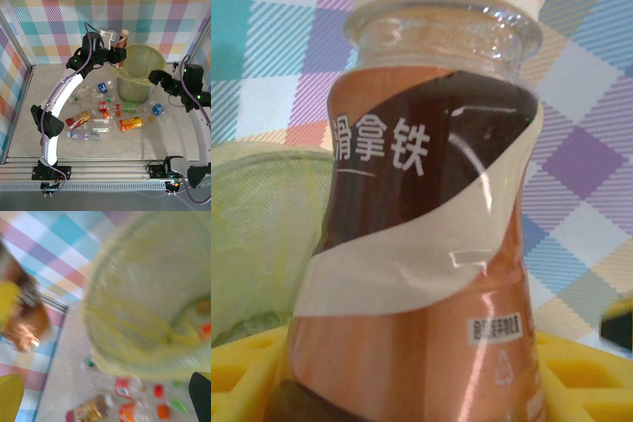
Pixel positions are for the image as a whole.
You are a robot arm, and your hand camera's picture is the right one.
Comparing the brown bottle at (422, 245) and the spot at (279, 108), the smaller distance from the camera belongs to the brown bottle at (422, 245).
In camera coordinates, the spot at (254, 383) has a depth of 0.060 m.
The estimated depth of the spot at (500, 257) from the camera is 0.063 m.
